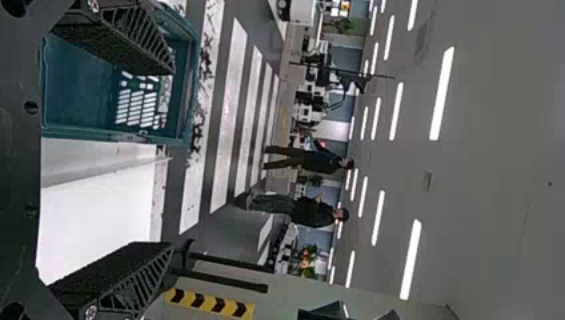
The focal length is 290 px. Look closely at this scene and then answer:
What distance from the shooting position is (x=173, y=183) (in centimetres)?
241.1

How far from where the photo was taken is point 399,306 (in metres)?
2.843

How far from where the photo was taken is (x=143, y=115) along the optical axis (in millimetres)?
539

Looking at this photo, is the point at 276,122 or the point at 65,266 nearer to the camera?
the point at 65,266

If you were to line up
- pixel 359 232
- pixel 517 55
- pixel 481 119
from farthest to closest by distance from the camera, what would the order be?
1. pixel 359 232
2. pixel 481 119
3. pixel 517 55

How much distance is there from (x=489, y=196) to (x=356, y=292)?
158.2 cm

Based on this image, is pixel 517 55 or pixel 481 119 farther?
pixel 481 119

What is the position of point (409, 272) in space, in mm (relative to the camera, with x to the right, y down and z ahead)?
(1818, 1635, 4110)

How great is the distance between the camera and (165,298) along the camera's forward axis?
253.7 cm

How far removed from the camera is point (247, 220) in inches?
215.72

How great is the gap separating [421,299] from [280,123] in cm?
490.9

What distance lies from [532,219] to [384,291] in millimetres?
3772

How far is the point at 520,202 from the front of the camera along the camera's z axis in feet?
7.143

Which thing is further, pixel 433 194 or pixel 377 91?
pixel 377 91

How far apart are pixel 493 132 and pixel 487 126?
0.140 m

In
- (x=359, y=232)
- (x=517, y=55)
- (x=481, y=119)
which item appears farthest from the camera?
(x=359, y=232)

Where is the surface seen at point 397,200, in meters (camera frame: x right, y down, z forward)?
(2.123, 0.777, 5.319)

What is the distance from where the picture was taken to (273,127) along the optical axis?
22.318 ft

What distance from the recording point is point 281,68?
257.15 inches

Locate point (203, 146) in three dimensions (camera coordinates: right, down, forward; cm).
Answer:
(-79.3, -12.6, 288.9)

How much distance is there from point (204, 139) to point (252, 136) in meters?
1.982

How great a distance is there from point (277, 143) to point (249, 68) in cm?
348.1

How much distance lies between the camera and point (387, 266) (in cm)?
529.4
